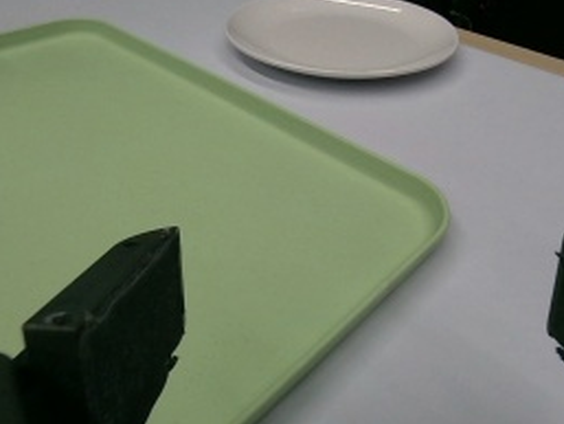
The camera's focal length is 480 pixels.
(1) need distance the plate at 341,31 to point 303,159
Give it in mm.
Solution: Roughly 212 millimetres
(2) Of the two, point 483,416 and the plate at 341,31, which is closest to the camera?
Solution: Point 483,416
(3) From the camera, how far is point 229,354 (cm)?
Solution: Roughly 19 centimetres
